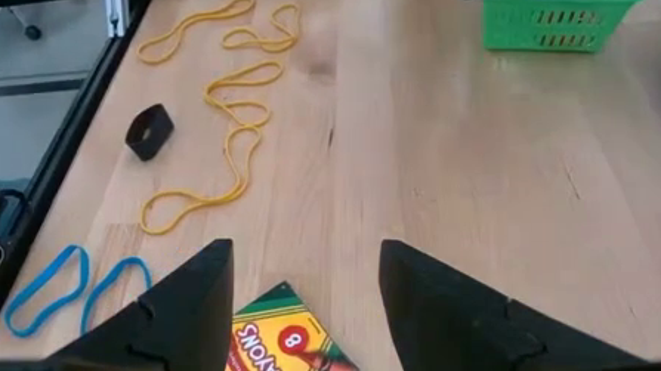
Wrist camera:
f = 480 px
Input: side-to-side offset of the yellow-green crayon box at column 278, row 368 from fingertips
In centimeters, please.
Output: left by 0.5 centimeters
Input: How should the TCP move vertically in its camera image, up or down, to point straight at the yellow-green crayon box?
Output: down
Input: What's the approach distance from the fingertips to the yellow-green crayon box? In centimeters, please.
Output: 12.0 centimeters
